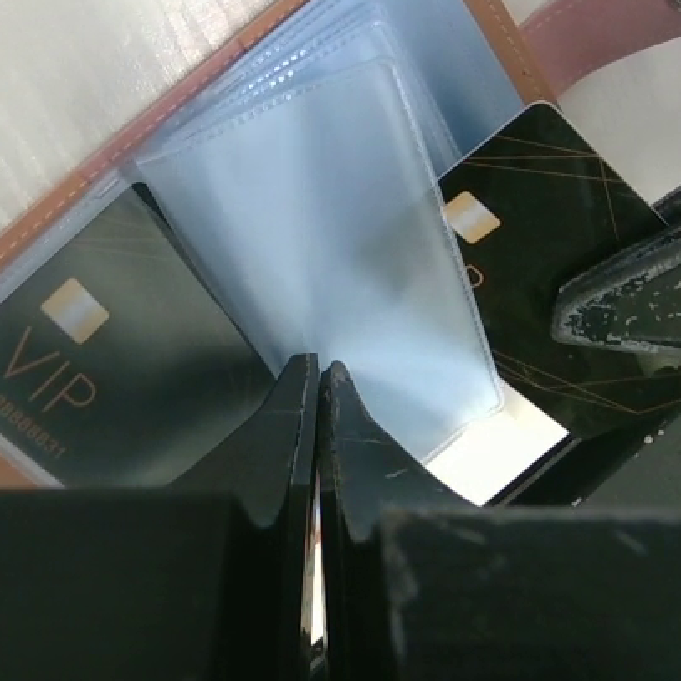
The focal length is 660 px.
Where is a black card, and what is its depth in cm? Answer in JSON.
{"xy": [107, 368], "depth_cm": 13.1}
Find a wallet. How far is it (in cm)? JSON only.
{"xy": [260, 225], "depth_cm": 13.9}
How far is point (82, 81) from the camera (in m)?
0.128
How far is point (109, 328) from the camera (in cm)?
13.0
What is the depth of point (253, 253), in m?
0.140
